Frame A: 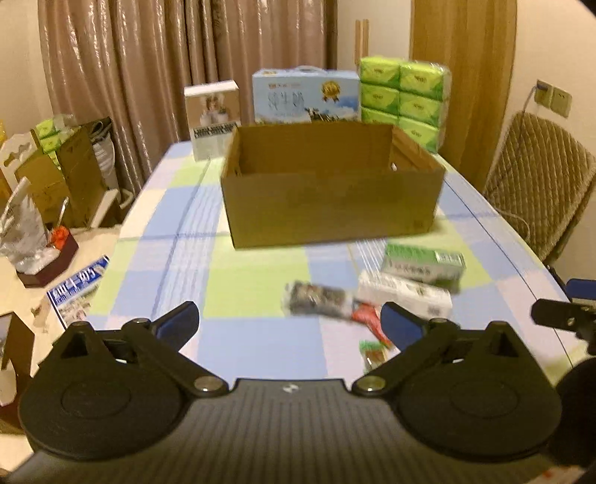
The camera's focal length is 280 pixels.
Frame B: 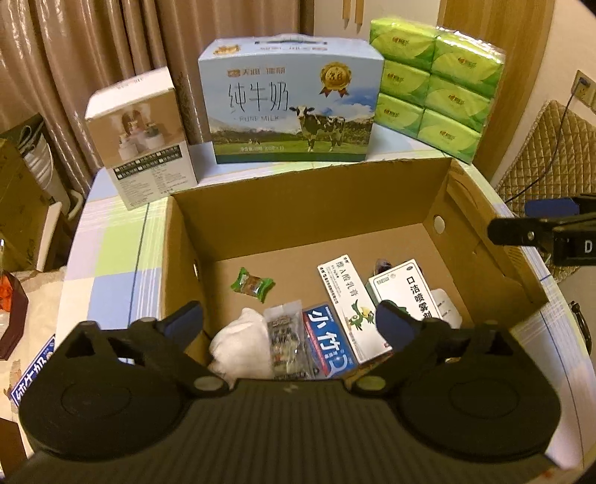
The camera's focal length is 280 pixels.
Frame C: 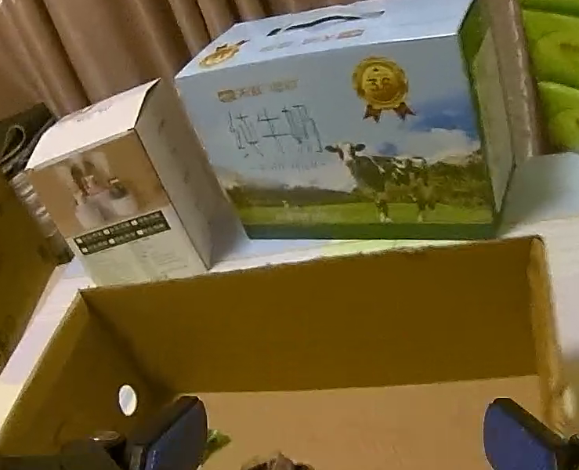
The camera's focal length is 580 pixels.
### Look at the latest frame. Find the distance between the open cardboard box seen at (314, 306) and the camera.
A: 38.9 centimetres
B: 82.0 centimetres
A: 38.9 centimetres

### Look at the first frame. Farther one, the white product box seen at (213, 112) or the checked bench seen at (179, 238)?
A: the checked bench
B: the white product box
B: the white product box

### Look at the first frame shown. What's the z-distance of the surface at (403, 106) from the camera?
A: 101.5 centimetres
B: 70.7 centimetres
B: 70.7 centimetres

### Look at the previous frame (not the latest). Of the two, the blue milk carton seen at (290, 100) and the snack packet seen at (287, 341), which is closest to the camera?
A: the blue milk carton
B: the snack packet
B: the snack packet

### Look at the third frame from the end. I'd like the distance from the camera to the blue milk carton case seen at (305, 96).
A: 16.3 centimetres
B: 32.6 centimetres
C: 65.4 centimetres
C: 65.4 centimetres

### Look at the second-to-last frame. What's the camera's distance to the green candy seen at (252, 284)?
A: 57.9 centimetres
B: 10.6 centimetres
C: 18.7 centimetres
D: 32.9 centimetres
D: 32.9 centimetres

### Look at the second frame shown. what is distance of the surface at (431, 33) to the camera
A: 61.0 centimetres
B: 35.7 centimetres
B: 35.7 centimetres

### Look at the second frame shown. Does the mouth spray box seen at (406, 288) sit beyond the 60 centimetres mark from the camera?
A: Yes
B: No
B: No

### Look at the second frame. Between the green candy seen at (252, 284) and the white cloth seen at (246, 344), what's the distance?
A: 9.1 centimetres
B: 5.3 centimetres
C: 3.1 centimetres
A: 9.1 centimetres

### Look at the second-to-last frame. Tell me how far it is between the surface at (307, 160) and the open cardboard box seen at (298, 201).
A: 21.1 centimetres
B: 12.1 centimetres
A: 21.1 centimetres

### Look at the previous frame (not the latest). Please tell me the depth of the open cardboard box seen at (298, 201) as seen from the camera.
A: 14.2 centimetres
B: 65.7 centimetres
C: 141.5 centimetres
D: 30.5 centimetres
D: 30.5 centimetres

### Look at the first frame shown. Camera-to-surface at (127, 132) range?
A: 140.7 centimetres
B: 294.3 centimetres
A: 140.7 centimetres

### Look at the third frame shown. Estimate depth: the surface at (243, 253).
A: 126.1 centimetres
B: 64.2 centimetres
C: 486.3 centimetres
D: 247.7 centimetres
B: 64.2 centimetres

